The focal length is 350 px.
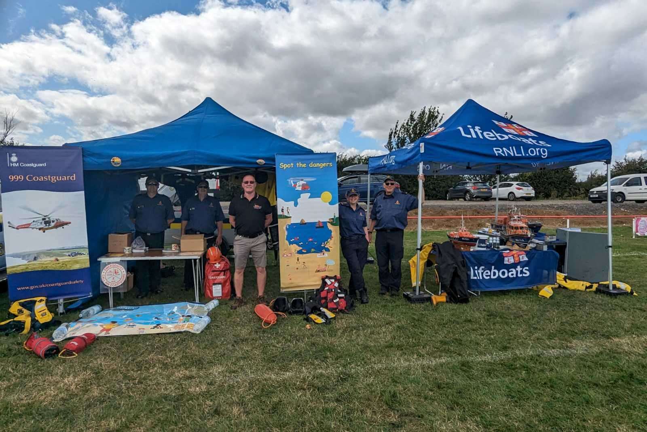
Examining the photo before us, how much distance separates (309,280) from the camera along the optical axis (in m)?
4.78

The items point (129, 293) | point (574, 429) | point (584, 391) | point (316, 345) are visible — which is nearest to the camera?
point (574, 429)

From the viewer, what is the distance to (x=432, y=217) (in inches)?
493

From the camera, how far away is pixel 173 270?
6.71 meters

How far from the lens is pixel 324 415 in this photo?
2377mm

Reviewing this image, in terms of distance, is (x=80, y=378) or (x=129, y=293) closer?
(x=80, y=378)

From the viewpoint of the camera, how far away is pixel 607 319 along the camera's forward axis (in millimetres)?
4051

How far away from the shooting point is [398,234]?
495cm

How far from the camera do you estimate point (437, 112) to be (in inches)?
985

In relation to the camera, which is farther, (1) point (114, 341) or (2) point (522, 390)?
(1) point (114, 341)

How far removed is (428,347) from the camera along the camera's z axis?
339 cm

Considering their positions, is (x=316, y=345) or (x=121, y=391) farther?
(x=316, y=345)

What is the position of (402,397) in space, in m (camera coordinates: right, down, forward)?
(0.57, 1.32, 2.57)

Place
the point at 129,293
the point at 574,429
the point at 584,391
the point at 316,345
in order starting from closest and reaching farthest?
the point at 574,429 < the point at 584,391 < the point at 316,345 < the point at 129,293

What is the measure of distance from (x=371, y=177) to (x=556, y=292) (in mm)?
10379

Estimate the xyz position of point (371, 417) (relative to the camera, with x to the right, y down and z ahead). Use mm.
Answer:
(321, 1348, 2365)

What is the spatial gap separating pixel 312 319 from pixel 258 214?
1.51 metres

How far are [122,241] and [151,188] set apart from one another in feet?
2.77

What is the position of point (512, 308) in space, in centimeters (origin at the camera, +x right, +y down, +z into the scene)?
(240, 117, 447)

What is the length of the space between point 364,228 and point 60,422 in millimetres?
3685

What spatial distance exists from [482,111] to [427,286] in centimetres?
282

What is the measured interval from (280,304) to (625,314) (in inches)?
162

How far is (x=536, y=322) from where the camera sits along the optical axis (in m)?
3.98
